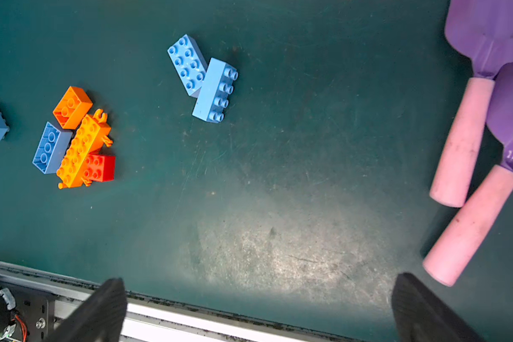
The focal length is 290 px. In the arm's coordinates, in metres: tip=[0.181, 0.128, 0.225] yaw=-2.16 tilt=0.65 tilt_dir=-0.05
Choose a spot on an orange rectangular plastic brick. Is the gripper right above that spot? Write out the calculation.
Orange rectangular plastic brick: pixel (75, 104)
Going straight down, the gripper lands at: (319, 199)
Error right in the picture ≈ -0.327 m
Error up in the picture ≈ 0.108 m
Picture right, in the arm's axes = (cos(yaw), sin(yaw)) = (cos(-2.16), sin(-2.16)) = (-0.556, -0.831)
Picture up, in the arm's axes = (-sin(yaw), cos(yaw)) = (0.831, -0.556)
Move = error right × picture right + error up × picture up = -0.327 × (-0.556, -0.831) + 0.108 × (0.831, -0.556) = (0.272, 0.212) m
New position = tip + move = (0.181, 0.128) + (0.272, 0.212) = (0.453, 0.340) m
Distance to move = √(0.272² + 0.212²) = 0.345 m
Lined up (within 0.02 m)? 0.345 ≥ 0.02, so no
